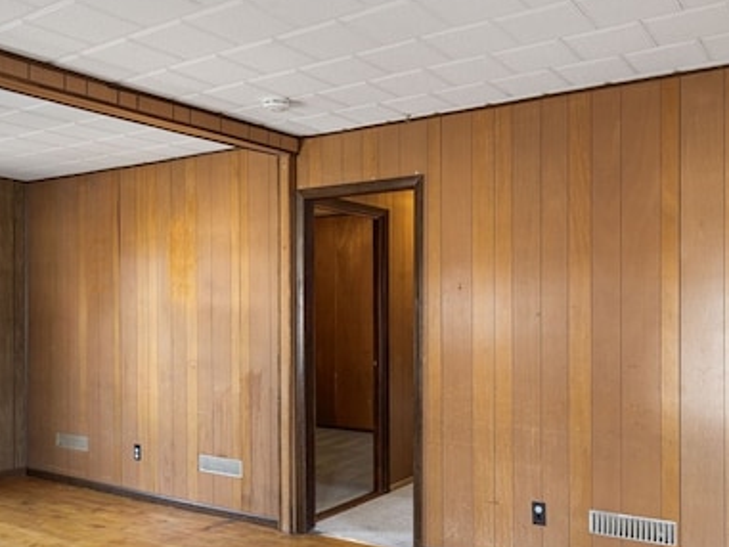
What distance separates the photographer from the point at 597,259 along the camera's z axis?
11.2 feet

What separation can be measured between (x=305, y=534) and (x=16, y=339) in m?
3.34

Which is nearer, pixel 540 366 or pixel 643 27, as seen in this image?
pixel 643 27

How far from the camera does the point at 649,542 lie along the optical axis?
319cm

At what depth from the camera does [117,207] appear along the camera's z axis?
18.4ft

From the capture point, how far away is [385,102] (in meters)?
3.72

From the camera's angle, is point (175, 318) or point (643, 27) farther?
point (175, 318)

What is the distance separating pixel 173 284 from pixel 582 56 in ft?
11.1

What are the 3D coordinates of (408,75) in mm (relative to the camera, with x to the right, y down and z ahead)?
(211, -921, 3290)

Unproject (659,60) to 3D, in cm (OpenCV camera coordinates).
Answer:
(130, -94, 304)

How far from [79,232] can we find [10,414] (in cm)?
170

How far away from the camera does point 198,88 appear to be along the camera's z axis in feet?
11.6

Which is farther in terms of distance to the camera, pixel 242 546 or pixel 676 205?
pixel 242 546

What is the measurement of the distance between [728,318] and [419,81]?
1807 millimetres

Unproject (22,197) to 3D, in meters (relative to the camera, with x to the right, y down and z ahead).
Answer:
(-2.95, -0.65, 6.29)

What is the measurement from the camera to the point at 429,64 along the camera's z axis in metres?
3.13

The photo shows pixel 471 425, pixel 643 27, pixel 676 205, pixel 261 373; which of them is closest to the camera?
pixel 643 27

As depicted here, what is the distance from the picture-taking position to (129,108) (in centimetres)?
357

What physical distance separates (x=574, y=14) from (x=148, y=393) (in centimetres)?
408

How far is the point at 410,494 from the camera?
530 centimetres

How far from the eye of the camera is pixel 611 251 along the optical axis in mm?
3370

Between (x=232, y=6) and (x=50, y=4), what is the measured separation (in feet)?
2.08

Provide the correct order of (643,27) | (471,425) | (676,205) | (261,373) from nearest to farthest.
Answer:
(643,27) < (676,205) < (471,425) < (261,373)
